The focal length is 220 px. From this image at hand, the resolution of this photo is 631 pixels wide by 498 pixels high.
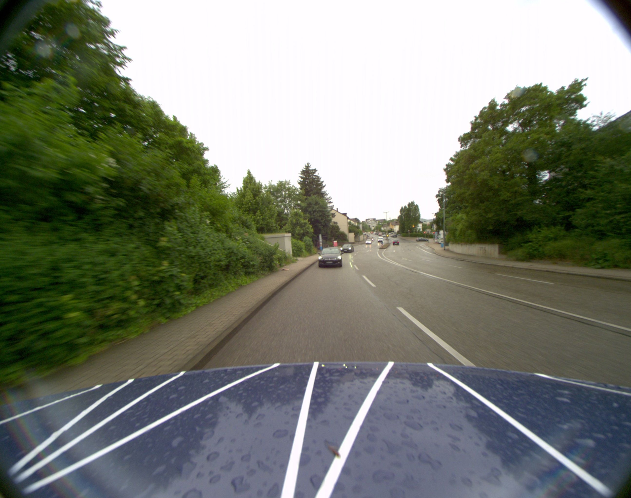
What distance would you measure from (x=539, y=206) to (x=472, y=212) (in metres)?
5.29

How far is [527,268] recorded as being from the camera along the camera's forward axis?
539 inches

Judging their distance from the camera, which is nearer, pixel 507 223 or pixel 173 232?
pixel 173 232

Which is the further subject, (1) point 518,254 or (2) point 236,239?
(1) point 518,254

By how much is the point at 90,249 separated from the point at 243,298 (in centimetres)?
408

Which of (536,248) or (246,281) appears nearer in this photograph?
(246,281)

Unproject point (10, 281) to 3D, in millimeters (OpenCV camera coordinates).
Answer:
(-3322, 325, 2402)

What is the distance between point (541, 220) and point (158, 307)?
20.2 metres

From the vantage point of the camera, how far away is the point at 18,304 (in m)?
2.51

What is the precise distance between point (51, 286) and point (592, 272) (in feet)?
60.6

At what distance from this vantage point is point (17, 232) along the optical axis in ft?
9.54

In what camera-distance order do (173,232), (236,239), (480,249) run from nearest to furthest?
(173,232) < (236,239) < (480,249)

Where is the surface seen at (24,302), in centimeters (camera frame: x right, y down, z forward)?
(-330, 58, 250)

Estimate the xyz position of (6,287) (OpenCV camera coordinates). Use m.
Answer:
(-3.36, 0.39, 2.40)

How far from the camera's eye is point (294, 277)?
36.8ft

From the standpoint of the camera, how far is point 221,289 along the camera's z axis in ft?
24.2

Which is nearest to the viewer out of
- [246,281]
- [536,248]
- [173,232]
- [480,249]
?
[173,232]

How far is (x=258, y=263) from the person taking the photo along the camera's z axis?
10.5m

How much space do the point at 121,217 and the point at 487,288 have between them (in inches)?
439

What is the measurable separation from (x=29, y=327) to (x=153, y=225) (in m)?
3.31

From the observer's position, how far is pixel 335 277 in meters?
12.1

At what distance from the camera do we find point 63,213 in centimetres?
348

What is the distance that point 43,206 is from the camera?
3.09 metres
